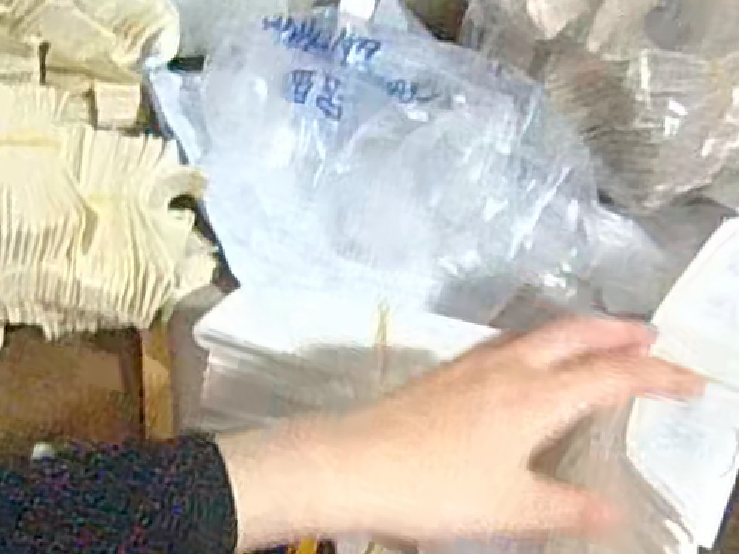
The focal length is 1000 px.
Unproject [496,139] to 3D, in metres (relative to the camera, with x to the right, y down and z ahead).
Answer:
(0.080, -0.087, 0.637)

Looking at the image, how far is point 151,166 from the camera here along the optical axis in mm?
587

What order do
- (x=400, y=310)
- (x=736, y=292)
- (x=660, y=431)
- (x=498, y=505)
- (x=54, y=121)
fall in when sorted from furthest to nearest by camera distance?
(x=400, y=310) → (x=54, y=121) → (x=736, y=292) → (x=660, y=431) → (x=498, y=505)

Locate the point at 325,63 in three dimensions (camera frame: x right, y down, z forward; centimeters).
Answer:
(-3.1, -14.8, 68.8)

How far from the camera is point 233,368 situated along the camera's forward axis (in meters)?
0.56

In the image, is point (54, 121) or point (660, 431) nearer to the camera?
point (660, 431)

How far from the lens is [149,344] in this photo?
1.943ft

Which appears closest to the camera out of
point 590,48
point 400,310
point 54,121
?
point 54,121

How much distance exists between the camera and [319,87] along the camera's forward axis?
2.252ft

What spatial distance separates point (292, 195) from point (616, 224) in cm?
21.3

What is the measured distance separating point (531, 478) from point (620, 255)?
320 millimetres

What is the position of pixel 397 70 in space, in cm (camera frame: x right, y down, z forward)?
(1.9, -14.2, 68.7)

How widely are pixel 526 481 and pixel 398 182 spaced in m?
0.32

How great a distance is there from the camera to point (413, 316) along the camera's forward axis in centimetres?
64.0

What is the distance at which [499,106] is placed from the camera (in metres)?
0.64

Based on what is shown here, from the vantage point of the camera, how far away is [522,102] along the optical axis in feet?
2.11

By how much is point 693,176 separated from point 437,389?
1.248 ft

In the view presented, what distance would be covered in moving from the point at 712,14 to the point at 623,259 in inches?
7.72

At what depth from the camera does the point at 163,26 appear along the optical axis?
658 millimetres

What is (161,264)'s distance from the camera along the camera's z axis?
1.874 ft

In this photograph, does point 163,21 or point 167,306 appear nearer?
point 167,306

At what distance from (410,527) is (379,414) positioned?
41 mm

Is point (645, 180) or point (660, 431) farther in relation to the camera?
point (645, 180)
